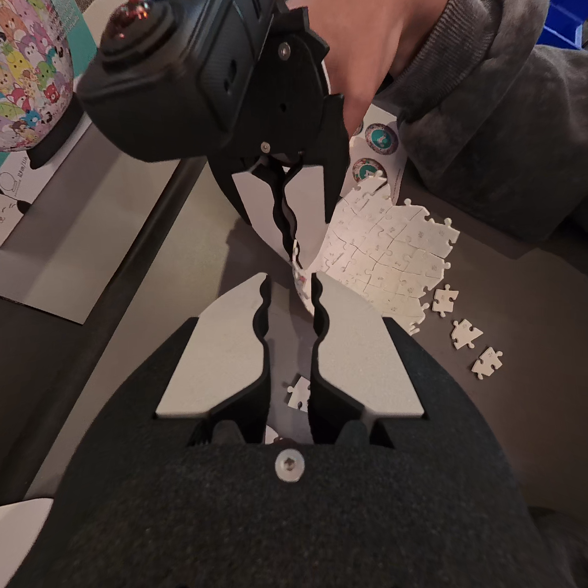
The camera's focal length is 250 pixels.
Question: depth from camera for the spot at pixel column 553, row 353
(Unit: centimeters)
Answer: That's 30.1 cm.

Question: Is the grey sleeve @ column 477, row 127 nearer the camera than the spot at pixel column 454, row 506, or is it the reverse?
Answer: The spot at pixel column 454, row 506 is closer.

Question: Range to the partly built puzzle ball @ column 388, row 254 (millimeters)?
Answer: The partly built puzzle ball @ column 388, row 254 sits about 234 mm away.

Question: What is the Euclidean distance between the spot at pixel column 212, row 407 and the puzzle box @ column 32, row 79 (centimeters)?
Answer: Roughly 27.9 cm in a straight line.

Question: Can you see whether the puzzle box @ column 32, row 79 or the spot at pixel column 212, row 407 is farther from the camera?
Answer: The farther one is the puzzle box @ column 32, row 79.

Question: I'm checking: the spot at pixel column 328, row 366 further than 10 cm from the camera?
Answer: No.

